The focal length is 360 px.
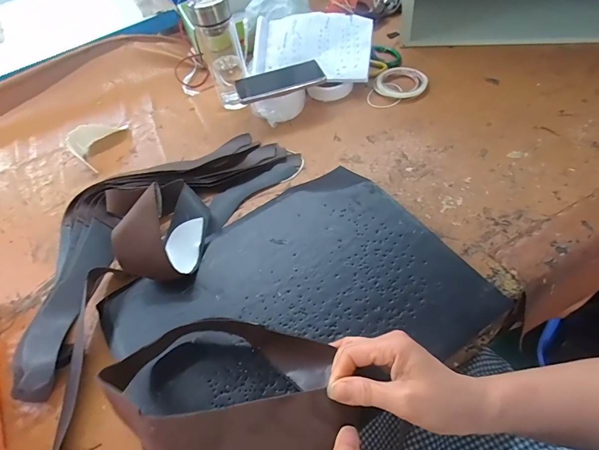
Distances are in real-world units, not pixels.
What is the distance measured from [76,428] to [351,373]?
32.4 cm

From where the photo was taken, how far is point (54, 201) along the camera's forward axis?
0.635m

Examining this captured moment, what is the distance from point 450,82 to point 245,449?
683 mm

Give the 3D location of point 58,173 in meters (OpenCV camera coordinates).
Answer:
(-0.454, -0.096, 0.676)

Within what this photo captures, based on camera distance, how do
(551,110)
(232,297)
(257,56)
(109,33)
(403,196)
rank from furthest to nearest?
1. (109,33)
2. (257,56)
3. (551,110)
4. (403,196)
5. (232,297)

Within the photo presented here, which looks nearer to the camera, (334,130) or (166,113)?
(334,130)

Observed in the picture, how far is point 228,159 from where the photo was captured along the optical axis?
63.4 cm

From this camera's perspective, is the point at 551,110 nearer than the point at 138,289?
No

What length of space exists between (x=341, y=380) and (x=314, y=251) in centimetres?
20.4

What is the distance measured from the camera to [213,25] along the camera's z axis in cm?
61.2

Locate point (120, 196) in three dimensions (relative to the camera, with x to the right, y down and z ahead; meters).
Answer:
(-0.268, -0.042, 0.538)

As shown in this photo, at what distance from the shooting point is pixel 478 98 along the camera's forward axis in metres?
0.646

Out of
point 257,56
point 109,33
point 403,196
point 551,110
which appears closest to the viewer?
point 403,196

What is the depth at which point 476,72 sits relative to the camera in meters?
0.688

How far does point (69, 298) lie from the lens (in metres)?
0.482

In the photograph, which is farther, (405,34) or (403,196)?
(405,34)

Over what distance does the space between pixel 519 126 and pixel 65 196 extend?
0.792 meters

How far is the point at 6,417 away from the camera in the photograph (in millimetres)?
417

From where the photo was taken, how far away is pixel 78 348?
1.423 ft

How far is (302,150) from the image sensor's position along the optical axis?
62.3 centimetres

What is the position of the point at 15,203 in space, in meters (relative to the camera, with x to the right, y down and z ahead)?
(-0.506, -0.038, 0.640)

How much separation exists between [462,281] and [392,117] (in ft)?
1.119

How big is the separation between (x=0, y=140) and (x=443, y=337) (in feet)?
3.284
